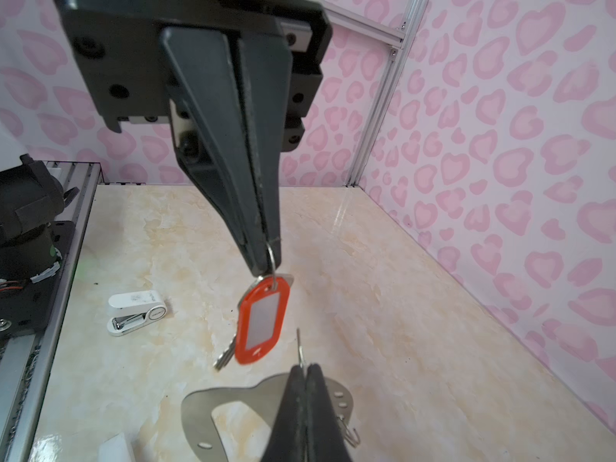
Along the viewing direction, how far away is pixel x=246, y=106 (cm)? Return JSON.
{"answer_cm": 9.2}
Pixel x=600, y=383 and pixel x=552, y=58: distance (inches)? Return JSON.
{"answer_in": 21.0}
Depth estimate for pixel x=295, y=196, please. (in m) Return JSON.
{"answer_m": 0.717}
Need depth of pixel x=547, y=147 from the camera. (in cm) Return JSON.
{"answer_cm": 48.3}
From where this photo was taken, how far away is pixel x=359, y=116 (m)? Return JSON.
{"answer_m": 0.813}
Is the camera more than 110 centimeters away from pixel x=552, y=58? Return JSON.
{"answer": false}
